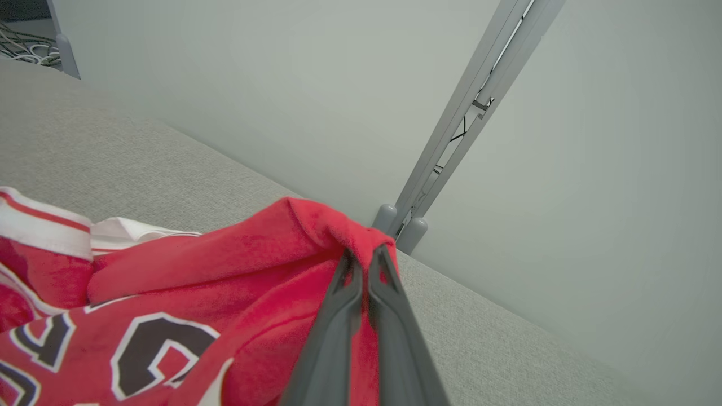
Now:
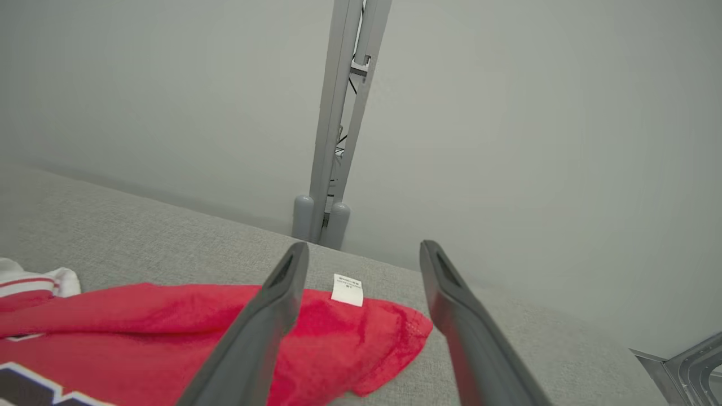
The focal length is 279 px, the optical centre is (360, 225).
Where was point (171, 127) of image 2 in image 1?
[291, 119]
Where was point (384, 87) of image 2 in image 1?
[499, 126]
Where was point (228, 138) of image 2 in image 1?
[338, 139]
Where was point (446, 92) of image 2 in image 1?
[560, 144]
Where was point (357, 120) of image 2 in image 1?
[462, 149]
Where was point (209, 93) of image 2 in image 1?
[334, 98]
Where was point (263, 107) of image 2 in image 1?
[378, 120]
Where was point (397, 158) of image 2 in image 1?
[490, 192]
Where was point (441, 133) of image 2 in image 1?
[543, 180]
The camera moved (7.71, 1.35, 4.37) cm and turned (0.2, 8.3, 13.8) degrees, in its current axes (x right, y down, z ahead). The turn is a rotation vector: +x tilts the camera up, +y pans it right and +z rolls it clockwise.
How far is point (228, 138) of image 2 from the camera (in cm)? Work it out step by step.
Same point in image 1: (338, 139)
Lens distortion: small
Corrected for the turn = (338, 139) rotated by (-0.2, -8.3, -13.8) degrees = (276, 151)
Disparity in x = 276 - 228 = 48 px
Pixels from centre = 276 - 360 = -84 px
Depth = (focal length * move right - pixels from centre * move ahead) / disparity = (279 * 7.71 - (-84) * 4.37) / 48 = (2151.09 - (-367.08)) / 48 = 2518.17 / 48 = 52.5 cm
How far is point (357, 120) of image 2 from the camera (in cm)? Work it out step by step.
Same point in image 1: (462, 149)
Lens distortion: small
Corrected for the turn = (462, 149) rotated by (-0.2, -8.3, -13.8) degrees = (399, 136)
Disparity in x = 399 - 357 = 42 px
Pixels from centre = 399 - 360 = 39 px
Depth = (focal length * move right - pixels from centre * move ahead) / disparity = (279 * 7.71 - 39 * 4.37) / 42 = (2151.09 - 170.43) / 42 = 1980.66 / 42 = 47.2 cm
